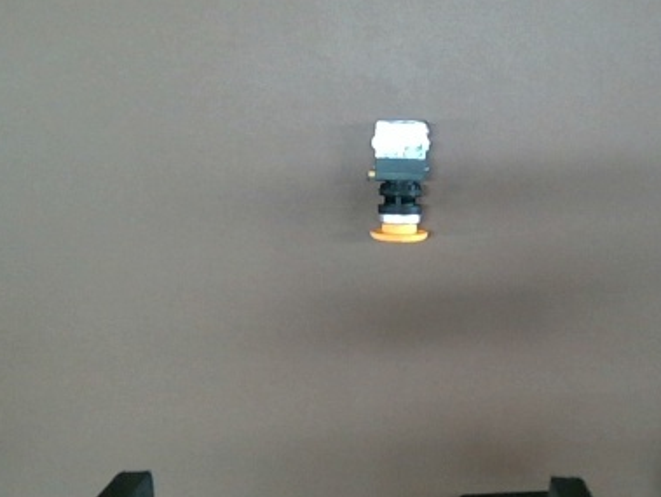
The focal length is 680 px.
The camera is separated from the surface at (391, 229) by 445 mm.
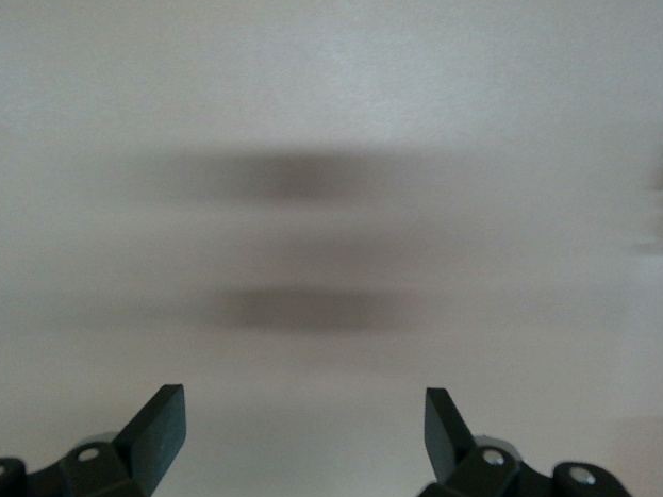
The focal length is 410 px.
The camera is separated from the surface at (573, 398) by 292 mm.
